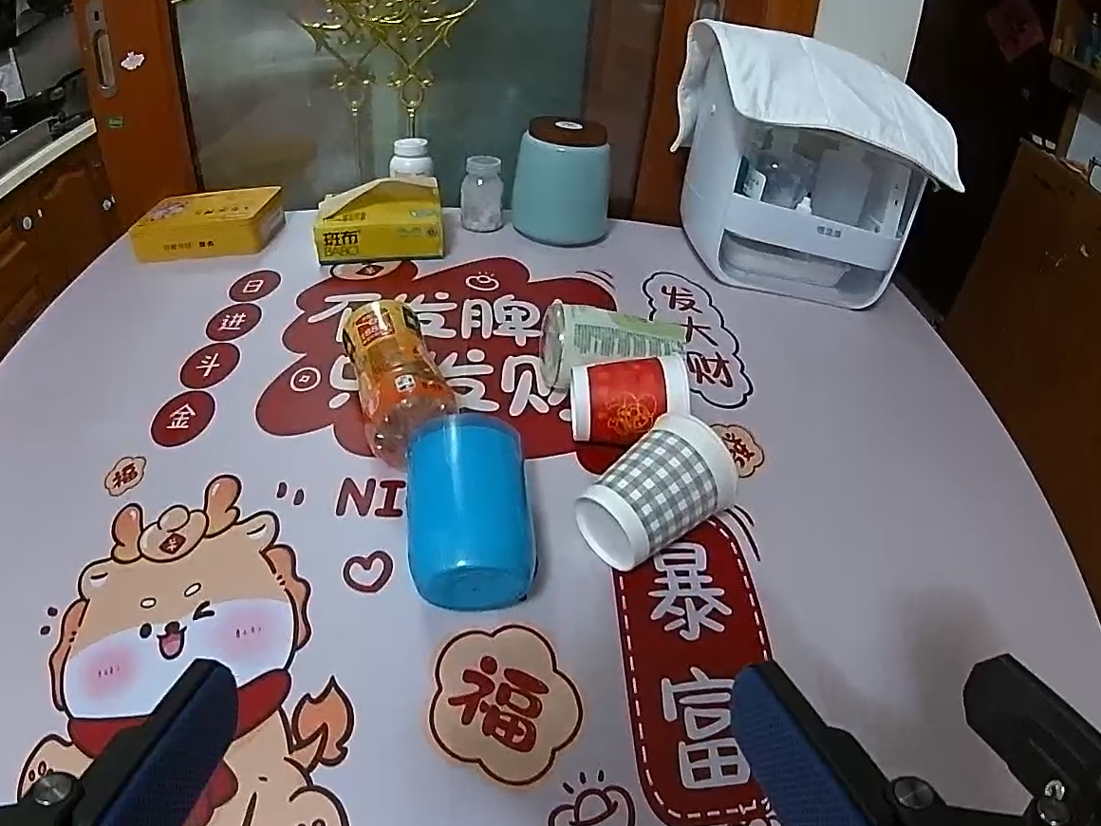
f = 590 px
**If two balls were rolled at equal speed straight from the camera, one to the teal canister at (x=564, y=182) and one to the grey checked paper cup at (x=656, y=487), which object would be hit first, the grey checked paper cup at (x=656, y=487) or the teal canister at (x=564, y=182)?**
the grey checked paper cup

**Placing a thin print of this photo face up on a lightbox and looking down, which side would the yellow tin at (x=203, y=223) appear on: right or left?**
left

**Suppose the picture is mirrored top-to-bottom. Is the white cloth-covered appliance at (x=805, y=171) then to the right or left of the teal canister at (x=564, y=182)?**
right

